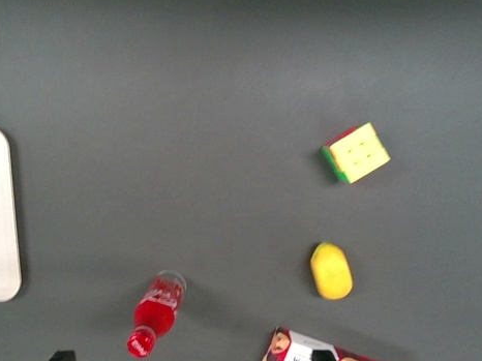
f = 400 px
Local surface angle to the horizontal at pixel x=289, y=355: 2°
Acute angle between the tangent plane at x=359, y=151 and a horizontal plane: 3°
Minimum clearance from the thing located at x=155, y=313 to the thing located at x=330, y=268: 18.2 cm
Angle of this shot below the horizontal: 85°
